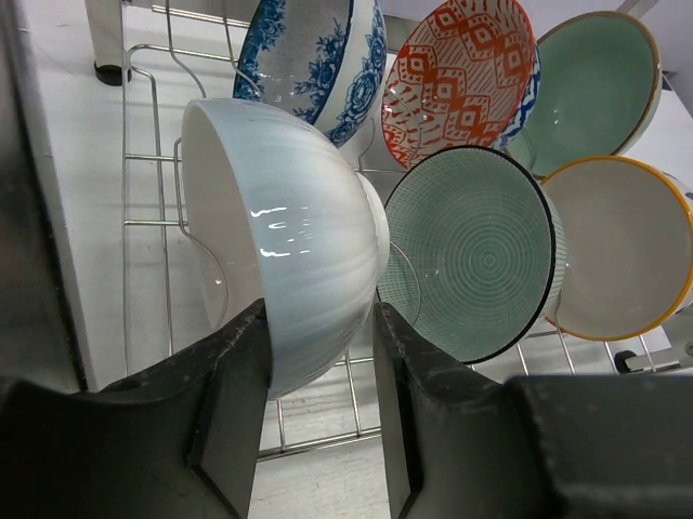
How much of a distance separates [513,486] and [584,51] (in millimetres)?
355

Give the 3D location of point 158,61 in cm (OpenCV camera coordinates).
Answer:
(-13.5, -15.2, 31.6)

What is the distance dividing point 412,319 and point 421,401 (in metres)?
0.184

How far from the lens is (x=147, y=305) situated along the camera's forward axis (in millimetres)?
242

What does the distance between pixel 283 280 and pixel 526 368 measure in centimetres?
26.2

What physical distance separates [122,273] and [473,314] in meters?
0.197

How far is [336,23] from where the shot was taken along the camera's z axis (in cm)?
24.6

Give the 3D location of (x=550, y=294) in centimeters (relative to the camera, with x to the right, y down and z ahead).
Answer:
(8.9, 1.3, 17.7)

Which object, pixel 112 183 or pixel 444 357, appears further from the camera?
pixel 112 183

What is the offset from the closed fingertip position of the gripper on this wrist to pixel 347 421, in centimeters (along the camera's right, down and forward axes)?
(1.1, 7.8, 10.5)

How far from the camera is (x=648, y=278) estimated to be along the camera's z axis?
23.2 centimetres

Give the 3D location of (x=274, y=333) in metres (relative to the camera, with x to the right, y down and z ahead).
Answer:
(-0.018, 0.020, 0.120)

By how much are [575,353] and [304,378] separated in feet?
0.940

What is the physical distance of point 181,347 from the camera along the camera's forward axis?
0.239 meters

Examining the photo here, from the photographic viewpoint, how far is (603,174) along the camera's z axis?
249 mm

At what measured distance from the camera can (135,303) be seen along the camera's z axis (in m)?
0.240

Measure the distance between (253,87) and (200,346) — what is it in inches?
8.43

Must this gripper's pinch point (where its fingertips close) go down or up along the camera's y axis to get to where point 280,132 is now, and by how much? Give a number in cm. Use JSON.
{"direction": "up", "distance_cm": 5.9}

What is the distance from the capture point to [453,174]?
22.5 centimetres

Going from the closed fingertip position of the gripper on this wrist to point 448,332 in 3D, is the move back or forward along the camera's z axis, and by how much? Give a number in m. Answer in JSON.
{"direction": "forward", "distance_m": 0.075}

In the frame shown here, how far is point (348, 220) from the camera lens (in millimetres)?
136

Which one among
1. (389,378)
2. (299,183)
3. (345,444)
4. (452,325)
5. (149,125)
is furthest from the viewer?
(149,125)

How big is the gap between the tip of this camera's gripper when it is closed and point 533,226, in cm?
10.4

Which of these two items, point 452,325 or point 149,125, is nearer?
point 452,325

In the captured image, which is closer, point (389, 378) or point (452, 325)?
point (389, 378)

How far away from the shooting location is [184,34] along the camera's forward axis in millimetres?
336

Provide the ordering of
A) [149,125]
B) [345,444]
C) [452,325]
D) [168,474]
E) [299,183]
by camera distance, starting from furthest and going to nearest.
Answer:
[149,125] → [345,444] → [452,325] → [299,183] → [168,474]
